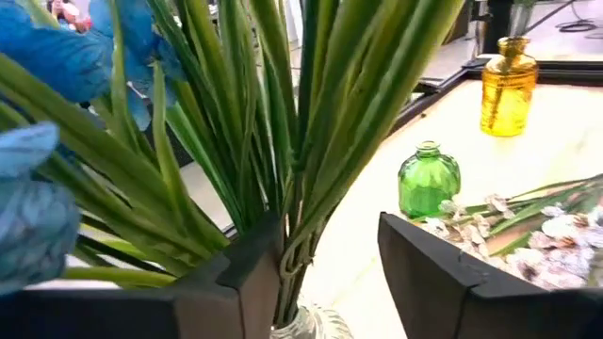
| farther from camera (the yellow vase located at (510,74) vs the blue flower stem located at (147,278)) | The yellow vase. |
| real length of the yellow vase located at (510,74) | 132 millimeters. |
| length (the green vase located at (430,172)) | 78 millimeters. |
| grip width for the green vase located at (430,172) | 55 millimeters. |
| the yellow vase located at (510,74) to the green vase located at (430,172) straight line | 219 millimeters. |
